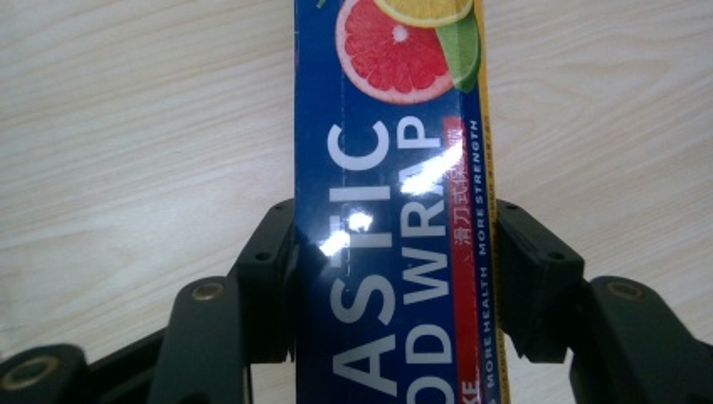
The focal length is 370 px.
1. The surface at (463, 364) from the box seen at (396, 187), distance?
a) 2 cm b) 4 cm
b)
2. Depth difference? the surface at (93, 47) vs. the box seen at (396, 187).
a) 8 cm b) 11 cm c) 23 cm d) 16 cm
b)
3. Quick one: depth of the surface at (337, 26)?
a) 4 cm b) 16 cm c) 2 cm d) 8 cm
d)
4. For this image, determine the depth of the surface at (315, 377).
a) 7 cm b) 4 cm c) 2 cm
a)
5. Tell me the distance from the viewpoint to the surface at (463, 364).
a) 4 cm b) 3 cm c) 7 cm
c)
6. Please determine how far apart the surface at (15, 148) and the surface at (337, 26) are.
a) 19 cm b) 9 cm
a)
7. camera to the surface at (15, 148) distance pls
a) 4 cm b) 18 cm c) 8 cm d) 2 cm
b)
